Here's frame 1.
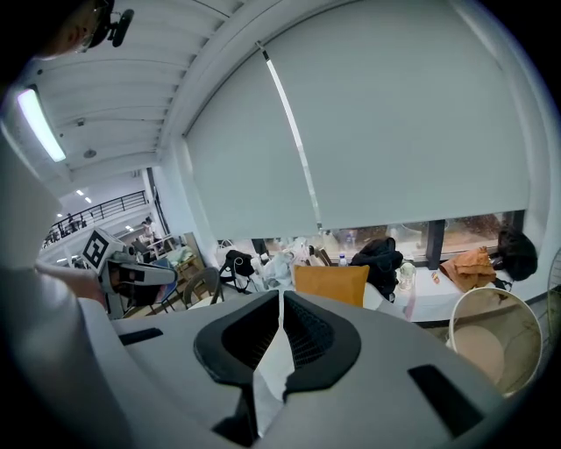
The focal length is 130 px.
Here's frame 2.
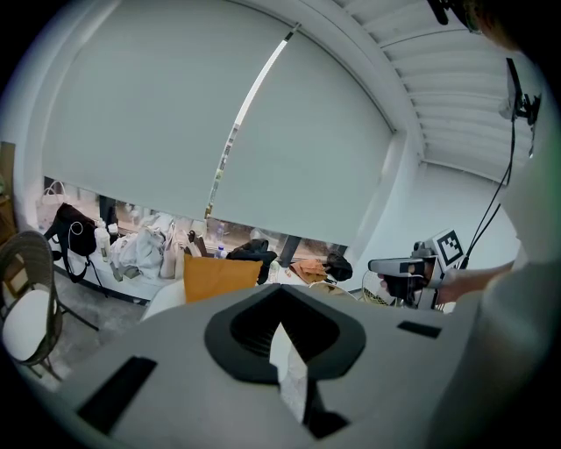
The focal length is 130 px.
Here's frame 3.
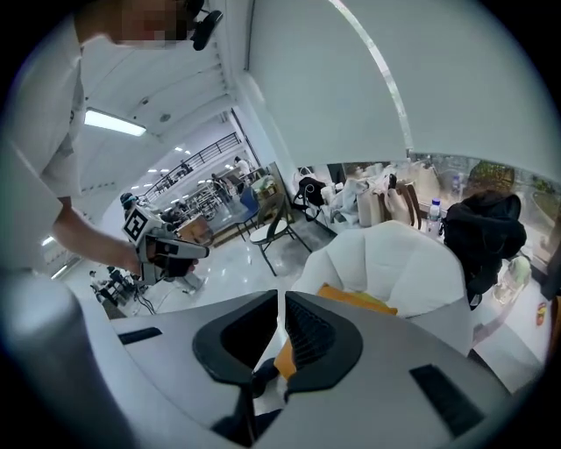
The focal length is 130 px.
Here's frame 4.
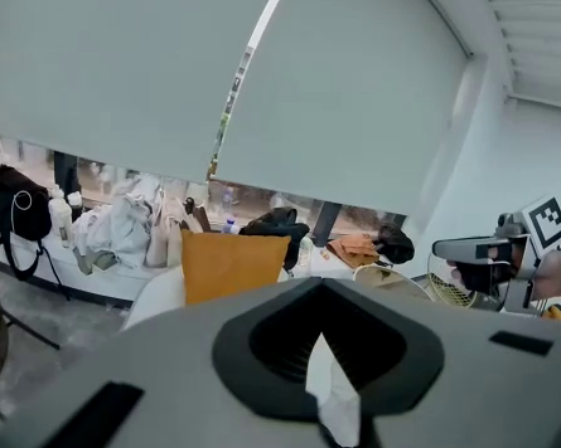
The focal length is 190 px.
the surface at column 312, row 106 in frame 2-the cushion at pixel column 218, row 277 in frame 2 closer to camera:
the cushion at pixel column 218, row 277 in frame 2
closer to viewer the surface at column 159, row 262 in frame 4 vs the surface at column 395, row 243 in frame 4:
the surface at column 159, row 262 in frame 4
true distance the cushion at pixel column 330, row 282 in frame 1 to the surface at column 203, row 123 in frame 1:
7 ft
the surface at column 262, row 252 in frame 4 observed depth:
2 ft
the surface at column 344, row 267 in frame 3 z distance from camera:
2 ft
